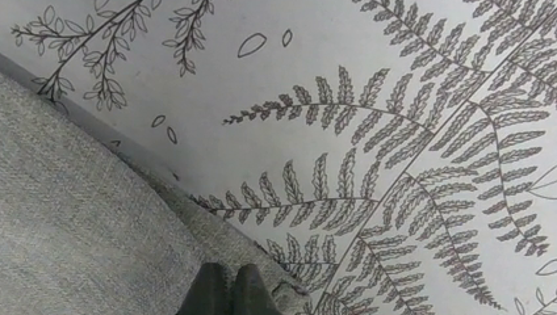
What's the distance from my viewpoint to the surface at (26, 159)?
about 163 mm
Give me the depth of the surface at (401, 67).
about 149 mm
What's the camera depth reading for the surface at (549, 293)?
about 175 mm
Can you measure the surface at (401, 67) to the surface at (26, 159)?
about 109 mm
